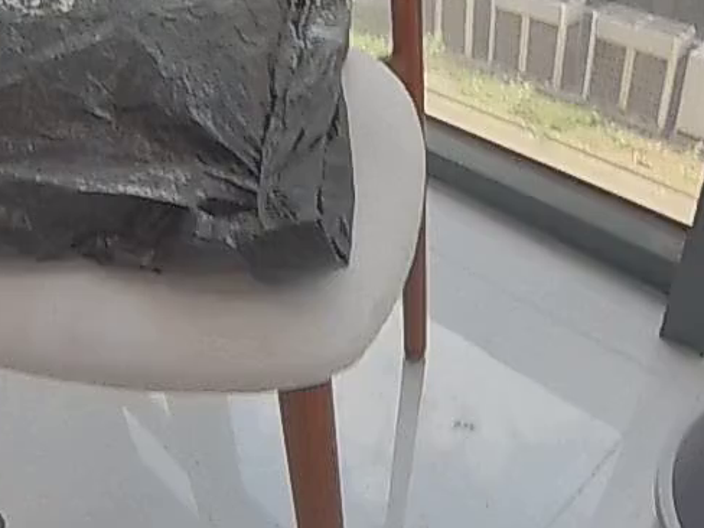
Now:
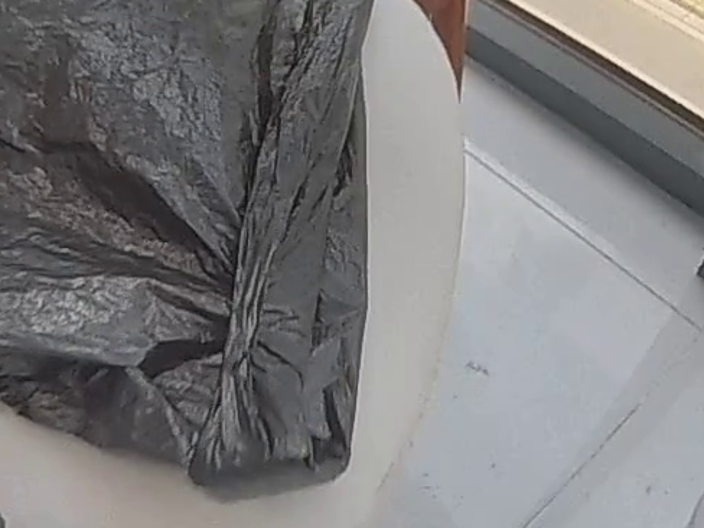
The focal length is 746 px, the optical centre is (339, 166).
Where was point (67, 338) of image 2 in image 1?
[144, 189]
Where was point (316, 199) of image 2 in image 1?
[314, 140]
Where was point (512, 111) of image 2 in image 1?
[478, 220]
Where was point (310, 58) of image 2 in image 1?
[304, 73]
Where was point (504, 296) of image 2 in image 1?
[483, 365]
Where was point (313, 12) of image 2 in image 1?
[303, 51]
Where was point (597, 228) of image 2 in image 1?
[563, 305]
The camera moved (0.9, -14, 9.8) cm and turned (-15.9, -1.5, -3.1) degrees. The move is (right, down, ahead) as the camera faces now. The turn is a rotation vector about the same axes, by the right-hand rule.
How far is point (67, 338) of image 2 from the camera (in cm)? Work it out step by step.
In image 1: (144, 189)
Lens distortion: too large to triangulate
Depth ~ 22.7 cm
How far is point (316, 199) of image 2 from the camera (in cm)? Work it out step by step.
In image 1: (314, 140)
Lens distortion: small
Without the rotation = (314, 140) rotated by (15.9, 1.5, 3.1) degrees = (340, -76)
Disparity in y = -76 - 199 = -275 px
Pixels from centre = -76 - 166 = -242 px
Depth = (focal length * move down - pixels from centre * move ahead) / disparity = (746 * (-14) - (-242) * 9.8) / (-275) = (-10444 - (-2371.6)) / (-275) = -8072.4 / (-275) = 29.4 cm
